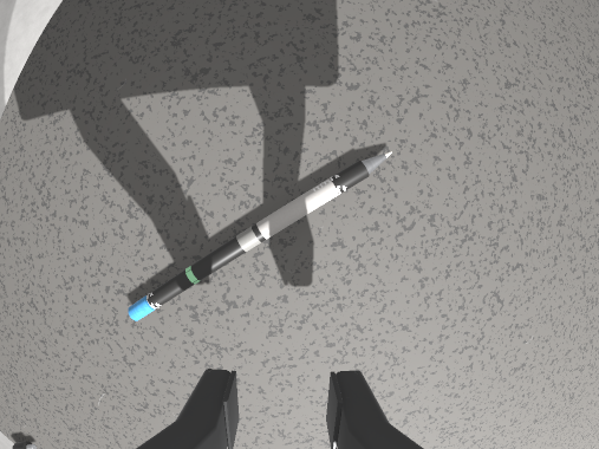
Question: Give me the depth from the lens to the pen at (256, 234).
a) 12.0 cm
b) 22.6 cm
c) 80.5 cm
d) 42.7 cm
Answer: a

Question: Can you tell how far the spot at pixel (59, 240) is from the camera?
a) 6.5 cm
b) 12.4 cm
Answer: b

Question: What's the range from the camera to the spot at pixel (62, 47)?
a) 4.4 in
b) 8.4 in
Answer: a

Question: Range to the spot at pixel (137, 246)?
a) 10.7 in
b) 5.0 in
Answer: b

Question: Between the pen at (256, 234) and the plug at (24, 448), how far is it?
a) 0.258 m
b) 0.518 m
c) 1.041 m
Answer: a

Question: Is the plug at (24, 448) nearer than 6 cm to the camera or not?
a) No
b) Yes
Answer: a

